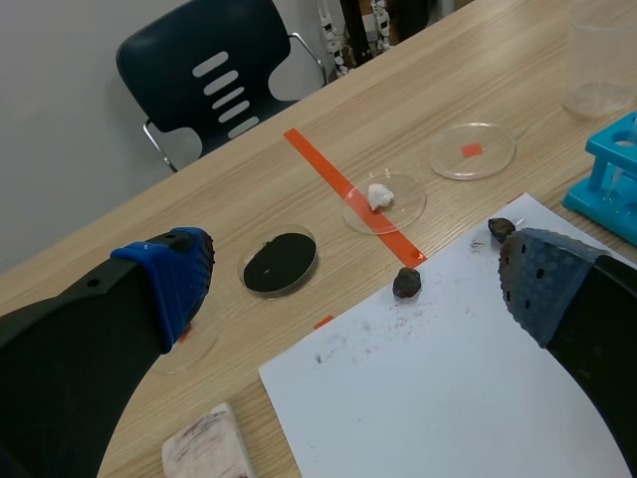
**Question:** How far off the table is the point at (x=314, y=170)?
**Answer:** 0.0 cm

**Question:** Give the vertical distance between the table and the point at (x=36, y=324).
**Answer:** 26.3 cm

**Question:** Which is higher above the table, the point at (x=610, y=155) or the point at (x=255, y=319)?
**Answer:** the point at (x=610, y=155)

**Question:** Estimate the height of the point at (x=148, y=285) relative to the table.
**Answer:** 24.4 cm

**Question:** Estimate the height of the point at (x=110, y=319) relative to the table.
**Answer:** 24.9 cm

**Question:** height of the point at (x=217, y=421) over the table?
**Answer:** 1.6 cm

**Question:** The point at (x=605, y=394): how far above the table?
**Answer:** 20.4 cm

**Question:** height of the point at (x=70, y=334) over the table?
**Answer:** 25.6 cm

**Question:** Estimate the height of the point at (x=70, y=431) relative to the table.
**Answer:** 24.4 cm

